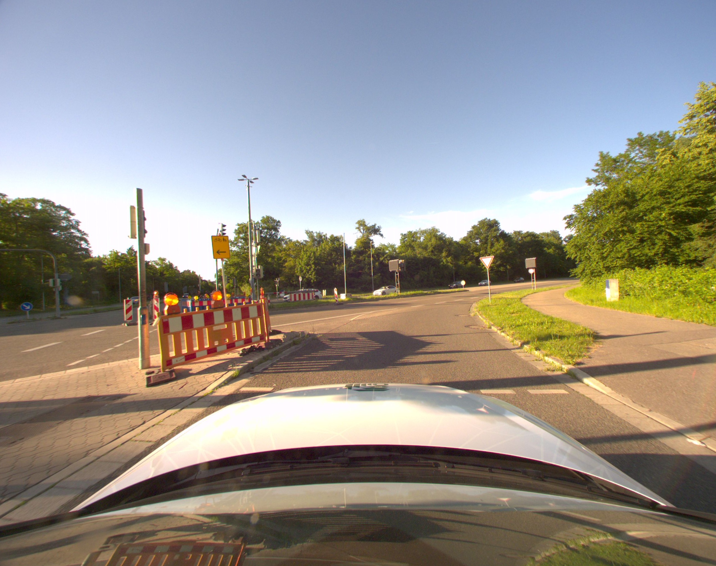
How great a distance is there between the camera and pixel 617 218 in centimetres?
1744

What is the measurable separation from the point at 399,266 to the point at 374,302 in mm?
7647

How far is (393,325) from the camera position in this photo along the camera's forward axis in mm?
9615

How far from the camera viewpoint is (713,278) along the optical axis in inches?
380

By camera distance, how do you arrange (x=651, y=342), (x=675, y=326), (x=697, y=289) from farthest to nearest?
1. (x=697, y=289)
2. (x=675, y=326)
3. (x=651, y=342)

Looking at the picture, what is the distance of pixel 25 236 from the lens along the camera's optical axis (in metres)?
44.1

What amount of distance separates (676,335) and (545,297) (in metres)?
12.9

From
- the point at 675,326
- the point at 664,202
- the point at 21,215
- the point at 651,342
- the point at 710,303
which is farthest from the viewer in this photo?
the point at 21,215

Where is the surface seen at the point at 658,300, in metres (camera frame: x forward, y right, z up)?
(9.93, 10.97, -0.70)

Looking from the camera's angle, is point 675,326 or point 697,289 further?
point 697,289

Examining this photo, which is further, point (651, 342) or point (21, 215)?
point (21, 215)

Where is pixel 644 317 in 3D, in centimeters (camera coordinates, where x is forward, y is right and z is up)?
(807, 848, -109)

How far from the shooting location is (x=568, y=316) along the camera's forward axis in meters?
9.34

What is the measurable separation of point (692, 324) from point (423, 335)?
6.66 meters

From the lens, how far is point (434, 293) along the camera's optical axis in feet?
106

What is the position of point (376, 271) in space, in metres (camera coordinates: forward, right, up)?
(57.43, 2.87, 2.12)

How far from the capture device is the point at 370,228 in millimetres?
76019

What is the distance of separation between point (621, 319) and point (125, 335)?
665 inches

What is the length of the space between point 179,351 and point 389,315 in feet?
26.7

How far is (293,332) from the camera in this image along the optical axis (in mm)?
8157

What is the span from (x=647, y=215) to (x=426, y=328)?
18.6 meters

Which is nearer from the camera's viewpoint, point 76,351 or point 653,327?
point 653,327

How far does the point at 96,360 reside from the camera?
20.1 ft
